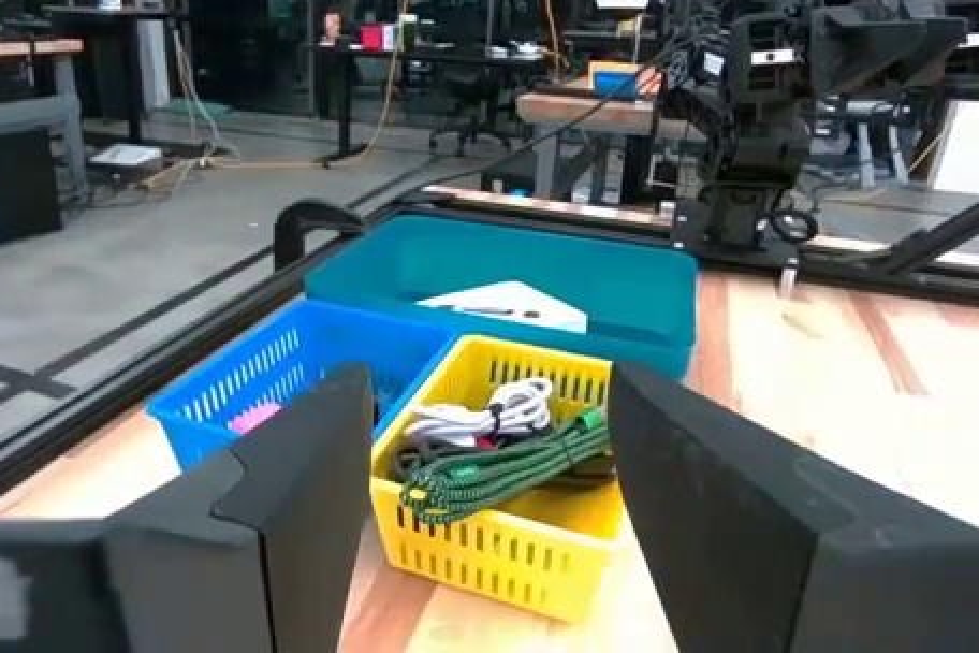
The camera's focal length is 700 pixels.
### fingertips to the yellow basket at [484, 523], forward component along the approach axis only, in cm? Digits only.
13.1

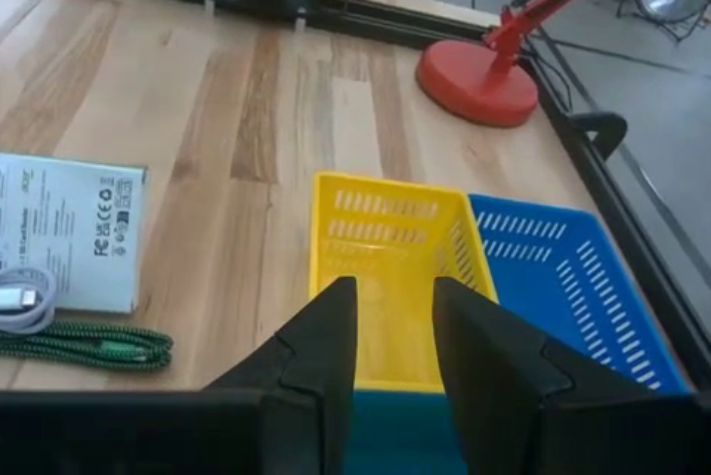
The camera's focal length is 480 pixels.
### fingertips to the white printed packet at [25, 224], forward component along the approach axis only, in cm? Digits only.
14.3

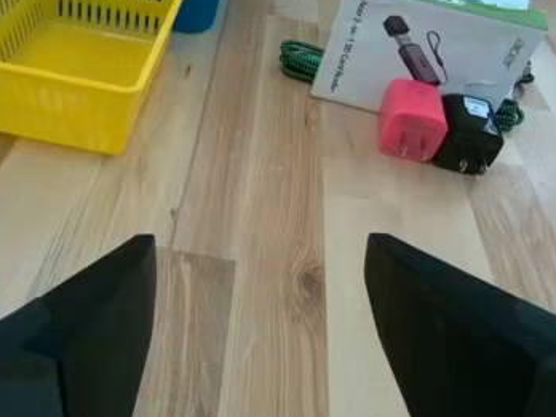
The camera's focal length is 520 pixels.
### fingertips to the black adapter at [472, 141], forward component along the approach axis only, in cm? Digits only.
18.8

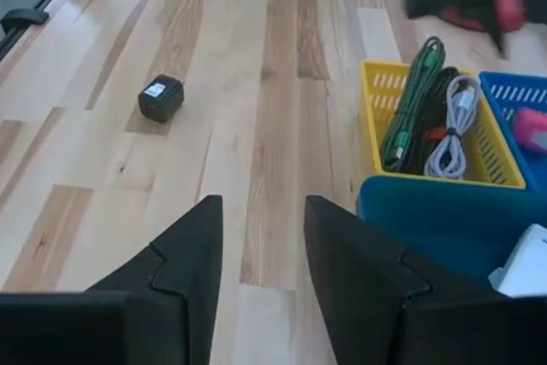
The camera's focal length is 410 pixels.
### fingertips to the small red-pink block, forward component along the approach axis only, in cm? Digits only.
27.5

